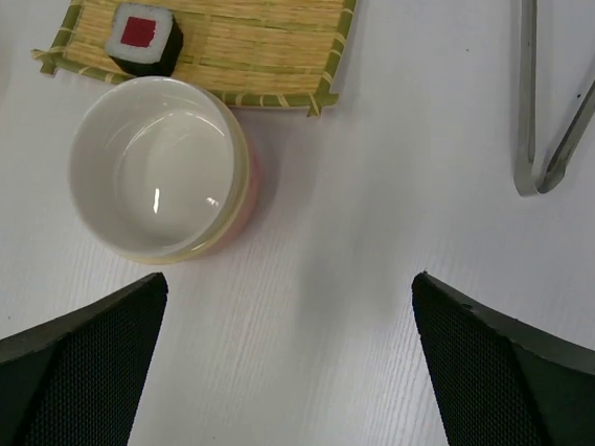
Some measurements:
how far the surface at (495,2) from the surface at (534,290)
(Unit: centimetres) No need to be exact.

19

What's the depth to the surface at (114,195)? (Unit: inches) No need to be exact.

11

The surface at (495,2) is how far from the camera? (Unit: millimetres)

275

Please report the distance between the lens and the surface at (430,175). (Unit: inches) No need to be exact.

11

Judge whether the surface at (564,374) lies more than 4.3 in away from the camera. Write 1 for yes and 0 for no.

0

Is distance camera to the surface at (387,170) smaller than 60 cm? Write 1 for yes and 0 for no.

1

